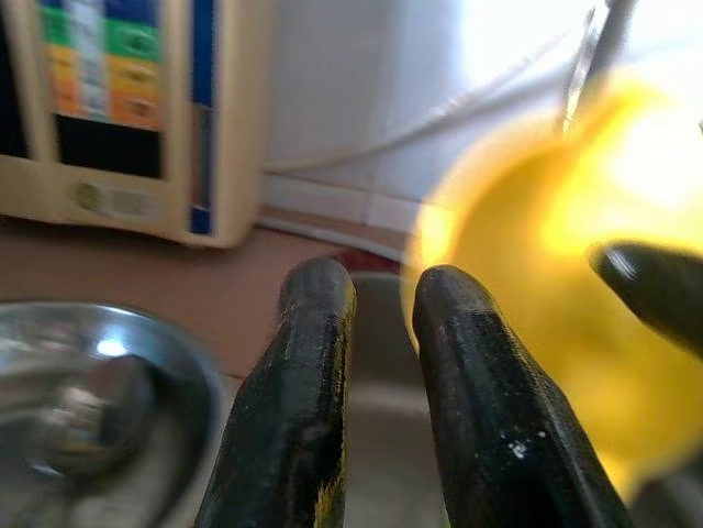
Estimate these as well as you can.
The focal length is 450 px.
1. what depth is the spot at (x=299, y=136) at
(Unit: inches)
17.5 in.
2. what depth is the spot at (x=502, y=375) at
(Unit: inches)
2.5 in.
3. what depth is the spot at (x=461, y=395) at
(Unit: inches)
2.4 in.
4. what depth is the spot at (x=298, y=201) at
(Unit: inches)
18.6 in.
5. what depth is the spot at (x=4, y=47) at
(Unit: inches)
10.4 in.
